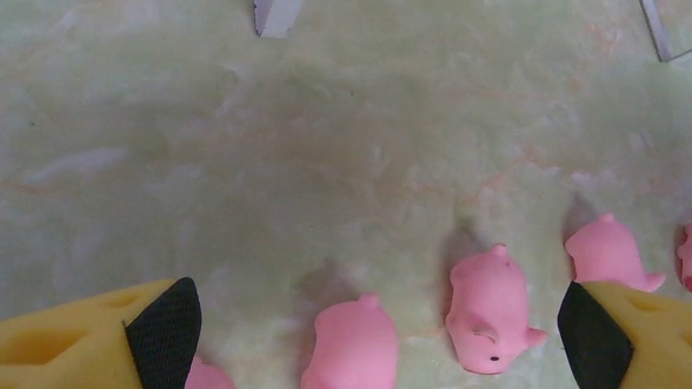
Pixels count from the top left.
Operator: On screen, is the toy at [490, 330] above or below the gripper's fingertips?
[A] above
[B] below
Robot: [B] below
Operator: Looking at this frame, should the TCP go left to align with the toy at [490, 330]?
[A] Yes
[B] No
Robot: [B] No
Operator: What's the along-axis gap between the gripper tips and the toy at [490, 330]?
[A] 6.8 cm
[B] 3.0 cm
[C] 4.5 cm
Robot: [C] 4.5 cm
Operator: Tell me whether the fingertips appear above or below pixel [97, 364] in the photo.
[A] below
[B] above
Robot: [B] above
